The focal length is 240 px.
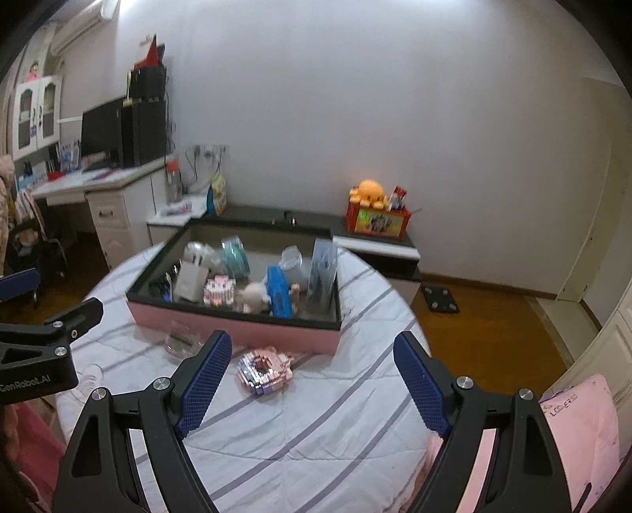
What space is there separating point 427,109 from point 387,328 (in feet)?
4.319

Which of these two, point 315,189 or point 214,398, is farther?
point 315,189

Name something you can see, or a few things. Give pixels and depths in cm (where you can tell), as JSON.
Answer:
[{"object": "pink pillow", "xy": [581, 426]}, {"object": "clear glass dish", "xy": [182, 339]}, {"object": "orange plush", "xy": [369, 192], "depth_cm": 115.4}, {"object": "pink-and-white block model", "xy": [263, 369], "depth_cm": 24.2}]

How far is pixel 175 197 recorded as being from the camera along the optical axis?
4.118ft

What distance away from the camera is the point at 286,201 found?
1398 millimetres

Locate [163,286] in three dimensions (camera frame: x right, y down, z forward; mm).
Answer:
(-218, 23, 314)

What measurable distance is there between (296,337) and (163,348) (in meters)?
0.170

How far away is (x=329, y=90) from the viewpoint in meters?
1.016

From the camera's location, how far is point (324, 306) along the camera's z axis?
0.330 metres

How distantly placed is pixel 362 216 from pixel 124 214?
1196mm

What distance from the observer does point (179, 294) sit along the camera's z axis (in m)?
0.310

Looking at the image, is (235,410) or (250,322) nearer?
(235,410)

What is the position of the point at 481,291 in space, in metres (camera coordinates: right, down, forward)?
(1.430, 0.169, 1.681)

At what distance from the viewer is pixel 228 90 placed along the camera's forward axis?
39.72 inches

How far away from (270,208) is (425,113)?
107.4cm

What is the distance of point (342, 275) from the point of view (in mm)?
422

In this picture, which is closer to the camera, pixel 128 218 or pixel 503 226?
pixel 128 218

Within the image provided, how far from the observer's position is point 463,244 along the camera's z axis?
1.495m
